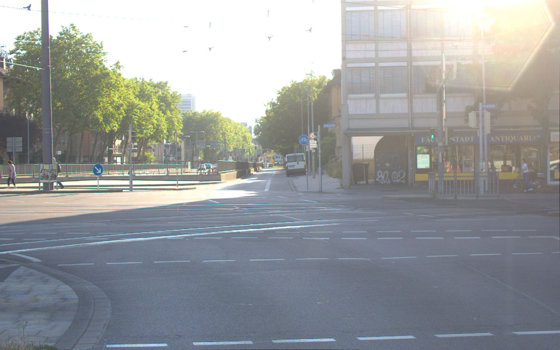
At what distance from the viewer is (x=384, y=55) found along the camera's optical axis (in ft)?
181

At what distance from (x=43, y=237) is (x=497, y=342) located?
13.1 m

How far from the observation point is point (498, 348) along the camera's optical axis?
812 cm

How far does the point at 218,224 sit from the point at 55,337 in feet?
49.1

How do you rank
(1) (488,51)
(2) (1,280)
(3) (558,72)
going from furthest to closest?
(1) (488,51) → (3) (558,72) → (2) (1,280)

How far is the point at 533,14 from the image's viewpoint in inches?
1971

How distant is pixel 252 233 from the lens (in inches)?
802

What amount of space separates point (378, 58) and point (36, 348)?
48.8m

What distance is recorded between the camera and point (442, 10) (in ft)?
179

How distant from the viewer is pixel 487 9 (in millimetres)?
54454

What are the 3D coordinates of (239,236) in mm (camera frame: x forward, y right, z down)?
(19562, -765, 1268)

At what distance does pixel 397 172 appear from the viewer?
5831cm

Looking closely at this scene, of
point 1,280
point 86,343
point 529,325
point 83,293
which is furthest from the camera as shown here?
point 1,280

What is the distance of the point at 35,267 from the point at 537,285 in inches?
271

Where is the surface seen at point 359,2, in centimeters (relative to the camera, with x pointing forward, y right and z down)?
(5520, 449, -929)

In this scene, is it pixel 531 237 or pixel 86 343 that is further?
pixel 531 237

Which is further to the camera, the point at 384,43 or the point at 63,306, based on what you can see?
the point at 384,43

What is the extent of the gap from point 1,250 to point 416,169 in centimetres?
4425

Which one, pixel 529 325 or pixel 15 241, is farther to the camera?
pixel 15 241

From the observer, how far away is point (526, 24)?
159ft

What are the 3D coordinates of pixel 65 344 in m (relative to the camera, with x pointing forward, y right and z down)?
(8.29, -1.77, 1.43)

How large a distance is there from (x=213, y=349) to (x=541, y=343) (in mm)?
2716

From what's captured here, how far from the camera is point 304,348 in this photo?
26.5 feet
